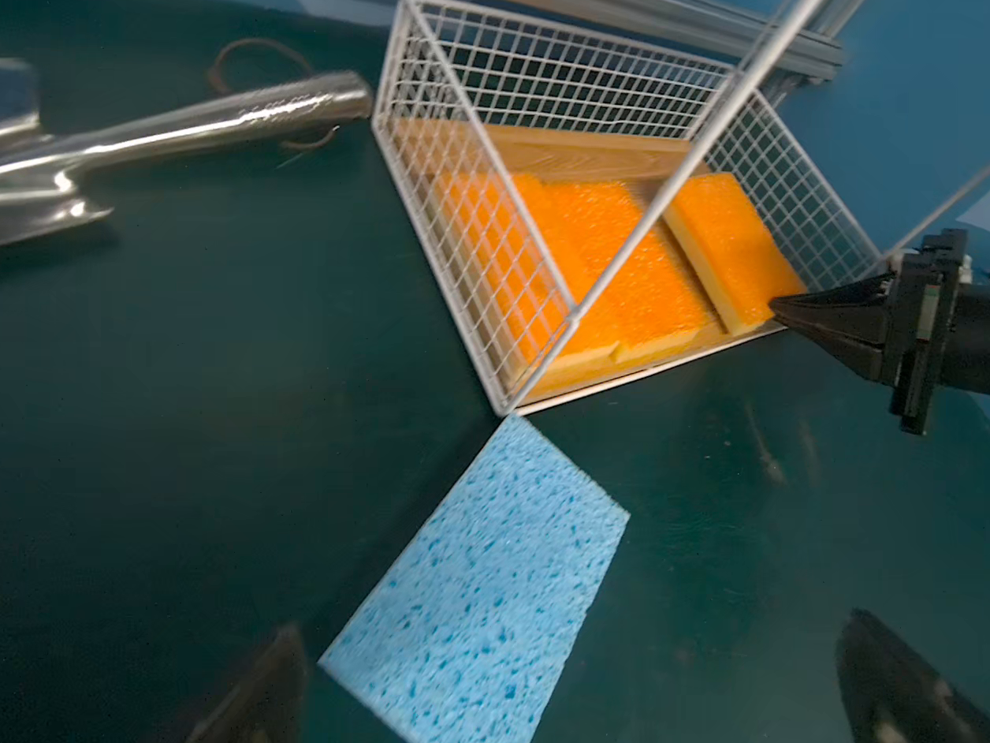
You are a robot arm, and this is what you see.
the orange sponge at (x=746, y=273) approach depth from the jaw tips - 10.5 inches.
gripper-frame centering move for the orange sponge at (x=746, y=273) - 4.7 inches to the right and 1.7 inches down.
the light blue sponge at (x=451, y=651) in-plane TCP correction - 1.6 inches to the left and 3.5 inches down.
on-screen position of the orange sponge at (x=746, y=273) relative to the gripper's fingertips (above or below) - Above.
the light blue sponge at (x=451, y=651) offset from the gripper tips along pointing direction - 2.3 inches.
